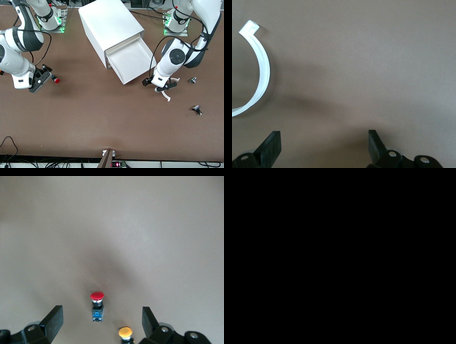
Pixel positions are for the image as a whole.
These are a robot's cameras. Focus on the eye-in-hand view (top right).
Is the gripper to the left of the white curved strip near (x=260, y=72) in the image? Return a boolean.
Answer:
false
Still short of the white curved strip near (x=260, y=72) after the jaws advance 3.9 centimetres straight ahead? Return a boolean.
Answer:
true
